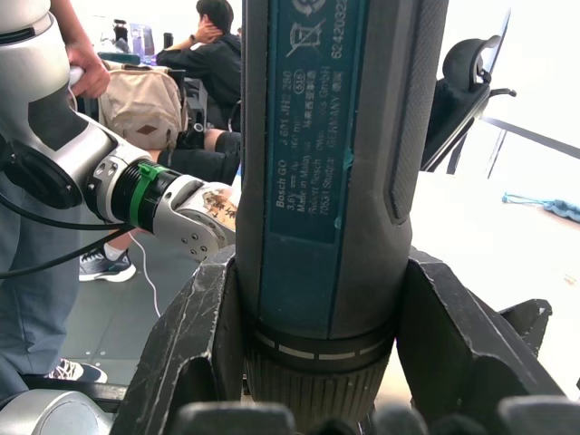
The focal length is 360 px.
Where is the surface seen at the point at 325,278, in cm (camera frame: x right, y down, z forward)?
(0.6, 1.2, 6.8)

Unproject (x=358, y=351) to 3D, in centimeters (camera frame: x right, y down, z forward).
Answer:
(1.4, 2.9, 7.6)

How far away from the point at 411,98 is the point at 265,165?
0.091 ft

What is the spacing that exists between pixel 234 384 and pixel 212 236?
7.81 inches

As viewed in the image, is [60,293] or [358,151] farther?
[60,293]

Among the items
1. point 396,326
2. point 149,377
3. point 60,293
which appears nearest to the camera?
point 149,377

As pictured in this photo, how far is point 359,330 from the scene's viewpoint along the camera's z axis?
73mm

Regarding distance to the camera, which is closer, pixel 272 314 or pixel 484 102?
pixel 272 314

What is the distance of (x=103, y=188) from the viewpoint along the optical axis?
273mm

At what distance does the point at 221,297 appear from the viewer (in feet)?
0.219

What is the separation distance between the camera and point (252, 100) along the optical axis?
0.063m

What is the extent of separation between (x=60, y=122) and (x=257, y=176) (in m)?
0.254

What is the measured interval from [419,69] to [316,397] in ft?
0.229

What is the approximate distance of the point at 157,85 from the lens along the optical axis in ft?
3.906

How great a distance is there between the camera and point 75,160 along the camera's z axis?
265 millimetres

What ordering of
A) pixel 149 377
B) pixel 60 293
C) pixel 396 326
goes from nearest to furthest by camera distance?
pixel 149 377, pixel 396 326, pixel 60 293

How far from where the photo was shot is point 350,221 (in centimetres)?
6.3

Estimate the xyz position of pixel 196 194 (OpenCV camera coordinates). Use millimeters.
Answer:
(-73, -16, 272)

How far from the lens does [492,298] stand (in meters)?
0.354

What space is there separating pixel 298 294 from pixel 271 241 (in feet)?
0.039

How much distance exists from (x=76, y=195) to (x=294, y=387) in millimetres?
260

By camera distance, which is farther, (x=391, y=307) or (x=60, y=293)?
(x=60, y=293)

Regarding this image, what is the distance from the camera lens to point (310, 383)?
7.8cm
